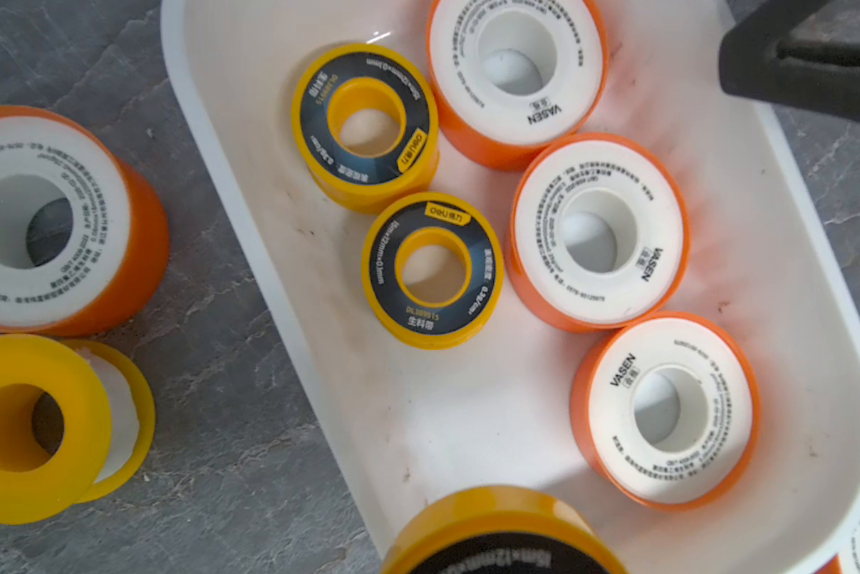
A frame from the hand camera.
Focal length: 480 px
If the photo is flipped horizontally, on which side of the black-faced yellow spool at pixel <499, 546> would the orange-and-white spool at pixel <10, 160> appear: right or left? Right.
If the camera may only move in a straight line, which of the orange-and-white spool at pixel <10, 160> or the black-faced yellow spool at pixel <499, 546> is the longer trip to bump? The orange-and-white spool.
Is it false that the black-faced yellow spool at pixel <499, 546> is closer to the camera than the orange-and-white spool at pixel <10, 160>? No.
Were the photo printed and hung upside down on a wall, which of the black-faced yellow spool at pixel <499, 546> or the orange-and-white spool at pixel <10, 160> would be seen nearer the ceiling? The black-faced yellow spool.
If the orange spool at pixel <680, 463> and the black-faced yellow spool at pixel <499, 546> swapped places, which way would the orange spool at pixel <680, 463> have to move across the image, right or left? Left.
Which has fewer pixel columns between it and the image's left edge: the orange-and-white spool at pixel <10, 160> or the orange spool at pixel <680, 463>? The orange-and-white spool.
